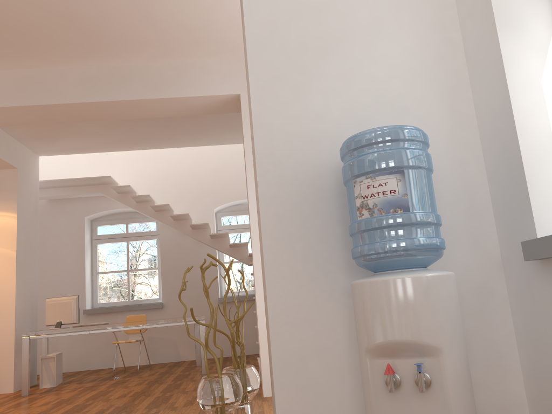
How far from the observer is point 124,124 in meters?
6.53

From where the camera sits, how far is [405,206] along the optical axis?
183 centimetres

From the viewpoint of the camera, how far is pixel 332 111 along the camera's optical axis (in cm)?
236

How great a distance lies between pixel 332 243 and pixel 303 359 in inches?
21.1

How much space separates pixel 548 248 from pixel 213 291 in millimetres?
7074

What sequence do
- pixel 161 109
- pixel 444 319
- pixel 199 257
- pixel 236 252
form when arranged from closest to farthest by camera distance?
pixel 444 319, pixel 161 109, pixel 236 252, pixel 199 257

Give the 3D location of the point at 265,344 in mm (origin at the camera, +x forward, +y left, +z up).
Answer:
(4477, 98, -1290)

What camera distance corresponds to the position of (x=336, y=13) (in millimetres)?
2468

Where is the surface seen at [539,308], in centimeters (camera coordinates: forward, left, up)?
(199, -110, -42)

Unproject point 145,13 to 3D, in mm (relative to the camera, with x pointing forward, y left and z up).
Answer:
(4149, 1130, 1682)

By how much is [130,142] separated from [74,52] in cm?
264

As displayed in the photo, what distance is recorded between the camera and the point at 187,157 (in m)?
8.87

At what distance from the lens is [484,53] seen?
2276 millimetres

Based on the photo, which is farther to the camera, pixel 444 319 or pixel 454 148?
pixel 454 148

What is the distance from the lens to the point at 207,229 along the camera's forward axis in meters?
7.96

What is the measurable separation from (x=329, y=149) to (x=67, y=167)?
24.9 ft

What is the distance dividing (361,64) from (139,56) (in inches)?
123

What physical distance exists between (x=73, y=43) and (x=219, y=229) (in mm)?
4956

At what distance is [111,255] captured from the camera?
1050 cm

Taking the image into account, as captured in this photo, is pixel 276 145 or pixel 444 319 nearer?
pixel 444 319

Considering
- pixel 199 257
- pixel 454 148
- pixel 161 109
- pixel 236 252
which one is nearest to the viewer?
pixel 454 148

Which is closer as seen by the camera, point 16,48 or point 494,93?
point 494,93

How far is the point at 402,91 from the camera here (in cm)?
240
